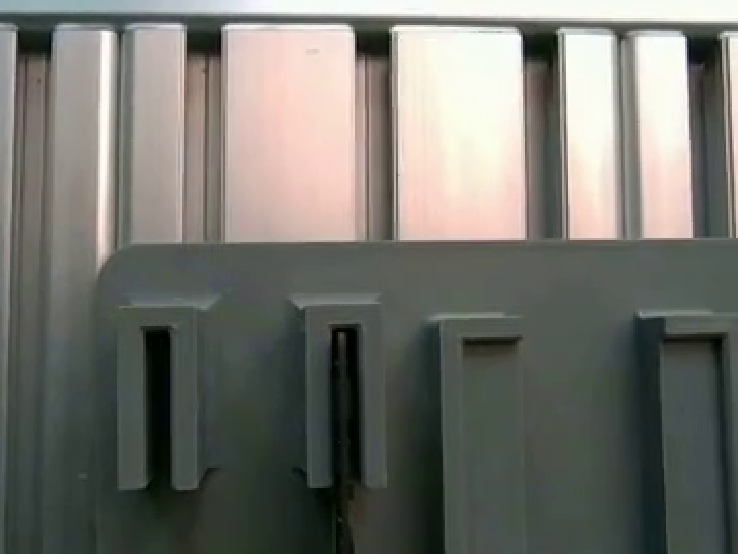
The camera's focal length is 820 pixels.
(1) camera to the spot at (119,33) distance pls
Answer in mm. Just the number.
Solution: 184
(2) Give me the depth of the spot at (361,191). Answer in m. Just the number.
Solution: 0.191
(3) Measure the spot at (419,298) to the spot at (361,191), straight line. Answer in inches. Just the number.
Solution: 1.1
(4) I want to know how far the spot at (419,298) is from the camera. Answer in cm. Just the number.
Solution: 18.2
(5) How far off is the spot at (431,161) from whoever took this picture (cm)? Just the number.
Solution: 19.1
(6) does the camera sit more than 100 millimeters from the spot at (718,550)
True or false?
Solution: true
